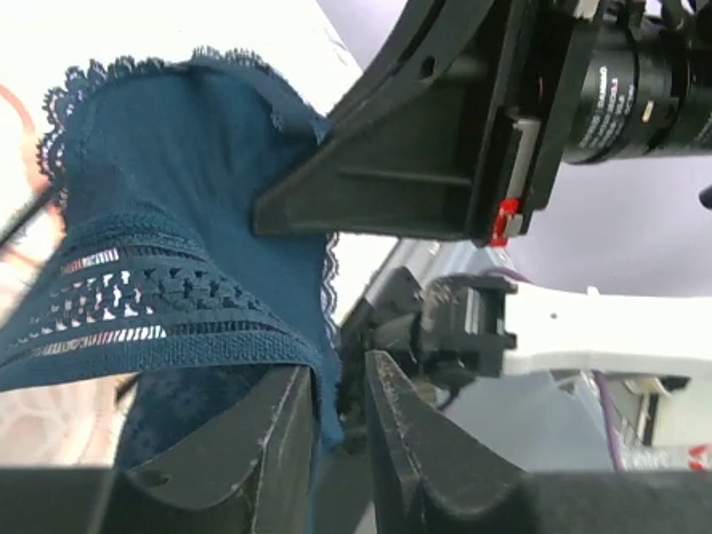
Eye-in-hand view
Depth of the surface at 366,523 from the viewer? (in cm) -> 54.2
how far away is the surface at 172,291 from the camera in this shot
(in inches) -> 5.2
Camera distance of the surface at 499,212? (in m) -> 0.228
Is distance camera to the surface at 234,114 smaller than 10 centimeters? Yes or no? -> no
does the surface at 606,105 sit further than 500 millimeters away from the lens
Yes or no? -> no
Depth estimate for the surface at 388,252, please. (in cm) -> 66.0
